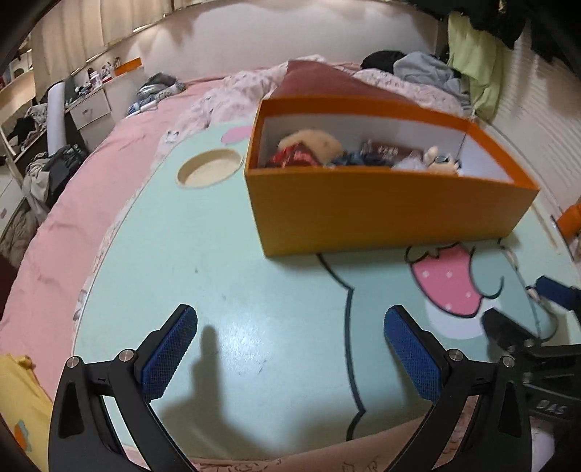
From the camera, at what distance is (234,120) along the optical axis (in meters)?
0.49

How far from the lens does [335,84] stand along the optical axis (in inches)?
11.46

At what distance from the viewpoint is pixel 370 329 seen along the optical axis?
4.56 inches

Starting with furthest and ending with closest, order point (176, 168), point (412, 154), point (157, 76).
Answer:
point (157, 76) → point (176, 168) → point (412, 154)

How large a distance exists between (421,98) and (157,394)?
979 mm

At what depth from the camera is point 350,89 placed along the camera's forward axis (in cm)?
28.3

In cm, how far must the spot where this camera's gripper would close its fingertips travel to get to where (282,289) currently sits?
0.9

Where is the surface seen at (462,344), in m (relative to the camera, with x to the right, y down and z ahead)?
(0.111, 0.064, 0.100)

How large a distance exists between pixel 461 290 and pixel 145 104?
1.49 m

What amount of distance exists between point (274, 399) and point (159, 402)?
70 mm

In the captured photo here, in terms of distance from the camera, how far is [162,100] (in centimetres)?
94.1

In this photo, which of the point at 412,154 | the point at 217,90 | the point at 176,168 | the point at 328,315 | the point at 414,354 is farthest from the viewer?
the point at 217,90

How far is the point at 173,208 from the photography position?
0.614 ft

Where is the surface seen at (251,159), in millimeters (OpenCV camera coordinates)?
(-19, -43, 108)

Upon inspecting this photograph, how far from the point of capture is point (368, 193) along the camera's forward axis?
10.3 centimetres

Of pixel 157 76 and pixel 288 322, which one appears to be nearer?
pixel 288 322

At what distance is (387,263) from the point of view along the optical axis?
0.464 feet

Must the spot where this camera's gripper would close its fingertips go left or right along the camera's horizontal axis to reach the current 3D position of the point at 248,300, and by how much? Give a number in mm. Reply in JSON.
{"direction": "left", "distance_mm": 25}

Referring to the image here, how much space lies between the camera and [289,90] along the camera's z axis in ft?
1.02

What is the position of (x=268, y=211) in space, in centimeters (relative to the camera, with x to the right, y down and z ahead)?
(-1.0, -1.6, 11.4)

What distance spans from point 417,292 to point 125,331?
20.0cm

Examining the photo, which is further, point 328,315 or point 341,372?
point 328,315

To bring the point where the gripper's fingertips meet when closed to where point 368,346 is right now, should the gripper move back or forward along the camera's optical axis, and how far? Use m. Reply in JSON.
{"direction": "back", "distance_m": 0.021}

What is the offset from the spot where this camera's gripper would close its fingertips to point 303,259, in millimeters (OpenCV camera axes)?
(10, -25, 16)

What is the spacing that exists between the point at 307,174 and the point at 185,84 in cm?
144.7

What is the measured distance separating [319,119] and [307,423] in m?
0.23

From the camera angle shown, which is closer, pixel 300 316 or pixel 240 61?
pixel 300 316
